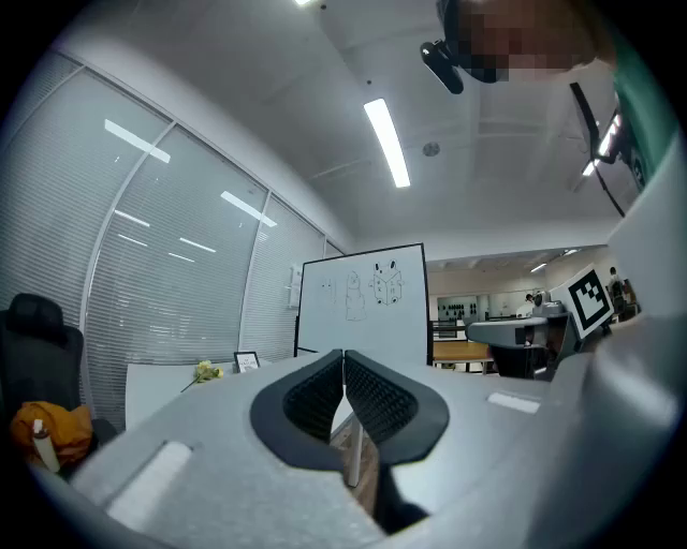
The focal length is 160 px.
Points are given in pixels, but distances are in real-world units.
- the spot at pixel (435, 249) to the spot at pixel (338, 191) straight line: 2.2 m.
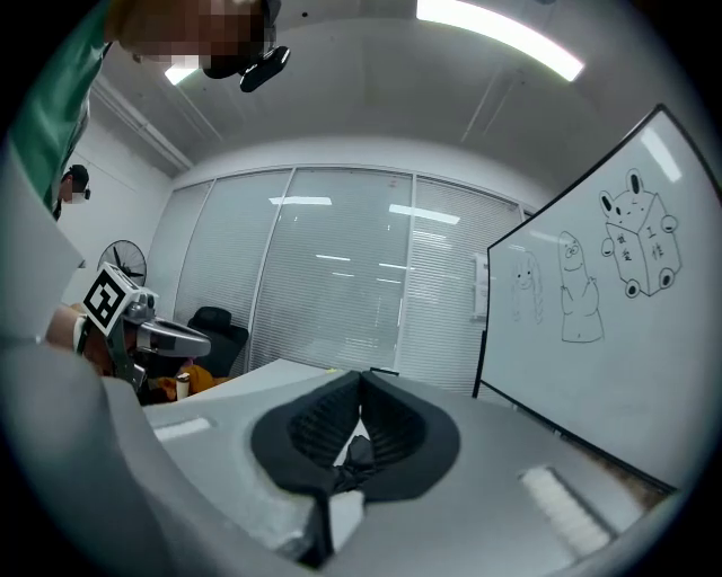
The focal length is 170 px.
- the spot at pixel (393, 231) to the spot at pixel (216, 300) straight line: 1.6 m.
